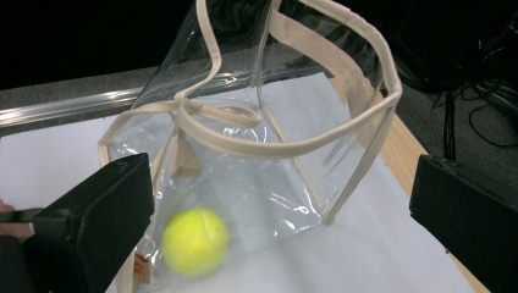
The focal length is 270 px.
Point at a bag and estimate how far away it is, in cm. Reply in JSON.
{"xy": [263, 177], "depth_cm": 36.1}
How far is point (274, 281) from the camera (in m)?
0.292
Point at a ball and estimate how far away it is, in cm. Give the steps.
Pixel: (196, 241)
Edge pixels: (164, 257), (226, 226)
Span in the image = √((226 − 164)² + (257 − 226)²) = 69 px
True span ≈ 6.9 cm
Distance from the camera = focal length × true span ÷ span in the image = 270 × 6.9 ÷ 69 = 27.0 cm
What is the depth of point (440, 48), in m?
1.304
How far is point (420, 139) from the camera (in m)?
1.247
